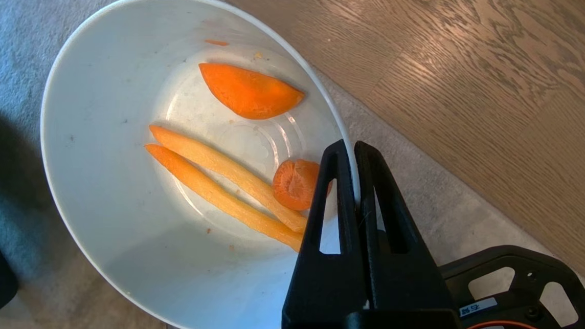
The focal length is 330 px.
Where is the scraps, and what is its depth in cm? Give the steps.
Pixel: (250, 92)
Edge pixels: (203, 78), (291, 108)
Span in pixels = sqrt((291 - 203)^2 + (108 - 78)^2) = 93 px
Actual span ≈ 4.0 cm
Distance = focal length * actual span / span in pixels = 330 * 4.0 / 93 = 14.2 cm
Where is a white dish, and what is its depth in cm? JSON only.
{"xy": [109, 147], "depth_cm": 14.3}
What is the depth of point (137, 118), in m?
0.149
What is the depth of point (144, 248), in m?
0.148
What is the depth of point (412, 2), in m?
0.679
